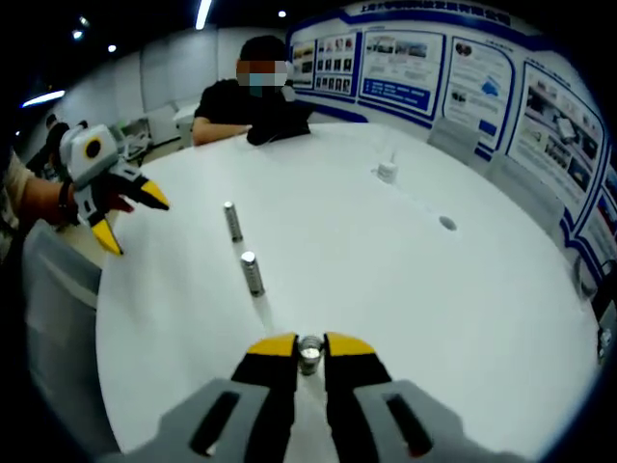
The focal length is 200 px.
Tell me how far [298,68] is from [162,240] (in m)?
4.335

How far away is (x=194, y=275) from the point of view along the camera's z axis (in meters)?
0.216

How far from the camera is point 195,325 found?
171 mm

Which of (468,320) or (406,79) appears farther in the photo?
(406,79)

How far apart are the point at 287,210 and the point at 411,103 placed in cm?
227.5

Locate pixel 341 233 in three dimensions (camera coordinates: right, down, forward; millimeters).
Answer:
(42, -7, 283)

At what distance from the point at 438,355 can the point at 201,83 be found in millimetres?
4903

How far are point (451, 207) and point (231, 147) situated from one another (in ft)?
2.034

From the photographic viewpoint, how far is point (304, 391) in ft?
0.452

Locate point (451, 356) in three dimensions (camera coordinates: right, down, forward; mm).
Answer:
(152, 127, 153)

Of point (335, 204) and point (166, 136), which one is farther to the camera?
point (166, 136)

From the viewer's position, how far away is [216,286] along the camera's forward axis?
0.208 m

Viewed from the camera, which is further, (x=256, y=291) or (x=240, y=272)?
(x=240, y=272)

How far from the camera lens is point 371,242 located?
274 mm

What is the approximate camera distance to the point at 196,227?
27.9 centimetres

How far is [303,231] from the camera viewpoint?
28.2 centimetres

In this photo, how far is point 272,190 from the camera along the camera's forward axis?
0.358 metres
